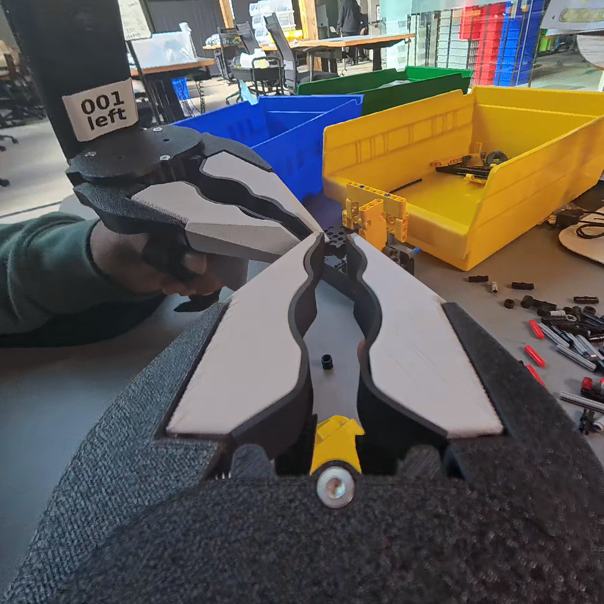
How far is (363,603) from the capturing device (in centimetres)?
4.4

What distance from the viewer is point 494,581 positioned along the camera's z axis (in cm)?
4.4

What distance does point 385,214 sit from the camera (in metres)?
0.26

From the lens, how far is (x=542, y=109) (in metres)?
0.38

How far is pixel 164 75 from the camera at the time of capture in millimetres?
2340

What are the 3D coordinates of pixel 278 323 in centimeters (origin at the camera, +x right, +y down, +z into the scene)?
(-0.5, 0.5, 9.0)

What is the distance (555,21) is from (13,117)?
22.236ft

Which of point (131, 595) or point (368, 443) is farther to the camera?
point (368, 443)

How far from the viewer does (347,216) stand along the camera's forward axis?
329mm

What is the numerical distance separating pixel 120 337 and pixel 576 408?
1.097 ft

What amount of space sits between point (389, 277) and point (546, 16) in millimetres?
355

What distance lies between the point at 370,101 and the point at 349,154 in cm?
22.3

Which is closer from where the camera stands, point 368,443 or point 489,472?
point 489,472

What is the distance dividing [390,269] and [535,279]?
23.9cm

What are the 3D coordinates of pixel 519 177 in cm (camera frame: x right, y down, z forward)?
(17.6, -10.1, 24.2)

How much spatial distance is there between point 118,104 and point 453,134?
1.456ft

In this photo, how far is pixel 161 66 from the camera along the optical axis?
2193 millimetres

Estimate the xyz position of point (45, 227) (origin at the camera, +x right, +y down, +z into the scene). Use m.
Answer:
(-0.188, -0.058, 0.271)

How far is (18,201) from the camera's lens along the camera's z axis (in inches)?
109.51

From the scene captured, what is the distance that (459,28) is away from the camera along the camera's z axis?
3.98 meters
